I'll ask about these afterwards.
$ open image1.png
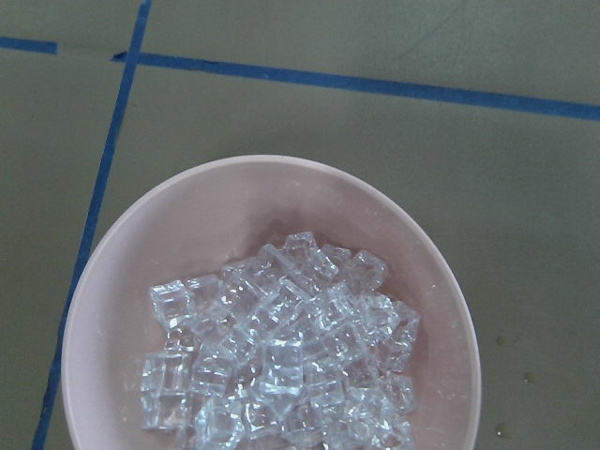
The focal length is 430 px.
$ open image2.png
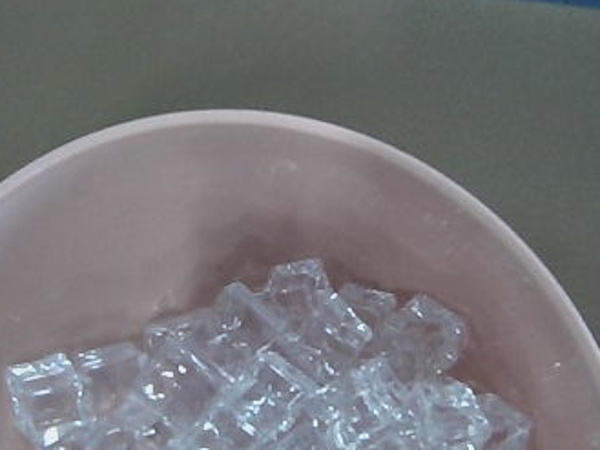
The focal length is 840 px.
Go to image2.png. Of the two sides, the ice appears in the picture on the left.
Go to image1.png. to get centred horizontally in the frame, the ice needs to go right.
